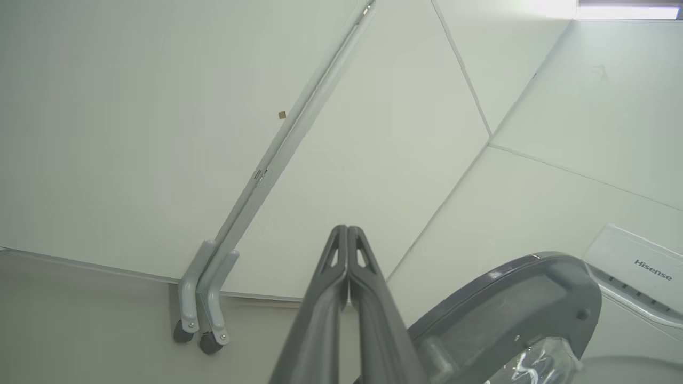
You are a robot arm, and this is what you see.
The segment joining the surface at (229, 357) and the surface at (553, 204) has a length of 120.7 cm.
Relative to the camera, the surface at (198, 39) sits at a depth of 49.0 cm.
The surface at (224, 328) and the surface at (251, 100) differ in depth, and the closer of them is the surface at (251, 100).
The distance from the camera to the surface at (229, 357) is 68.8 cm.
